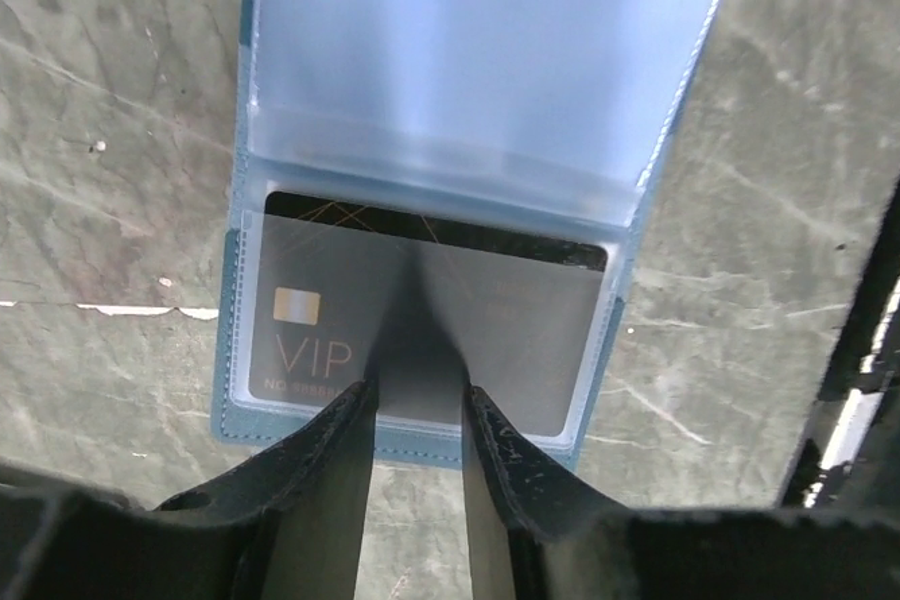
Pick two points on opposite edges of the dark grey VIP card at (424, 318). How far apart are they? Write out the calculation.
Physical span ≈ 8.7 cm
Edges: (257, 293), (584, 343)
Span in the image = √((584 - 257)² + (343 - 293)²) = 331 px
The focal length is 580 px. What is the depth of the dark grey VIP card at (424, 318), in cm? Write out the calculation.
Depth = focal length · physical span / span in the image = 580 · 8.7 / 331 = 15.2 cm
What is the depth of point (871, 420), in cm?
18.5
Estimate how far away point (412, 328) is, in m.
0.152
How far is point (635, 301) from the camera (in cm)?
16.4
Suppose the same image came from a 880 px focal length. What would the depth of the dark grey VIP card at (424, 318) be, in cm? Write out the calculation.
Depth = focal length · physical span / span in the image = 880 · 8.7 / 331 = 23.1 cm
